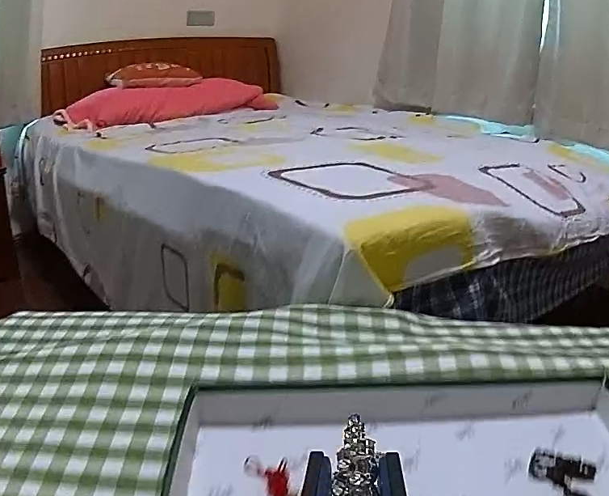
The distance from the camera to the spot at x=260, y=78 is 279.6 cm.
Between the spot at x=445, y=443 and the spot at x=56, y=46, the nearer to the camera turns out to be the spot at x=445, y=443.
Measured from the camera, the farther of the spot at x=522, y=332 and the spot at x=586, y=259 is the spot at x=586, y=259.
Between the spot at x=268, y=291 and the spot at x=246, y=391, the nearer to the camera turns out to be the spot at x=246, y=391.
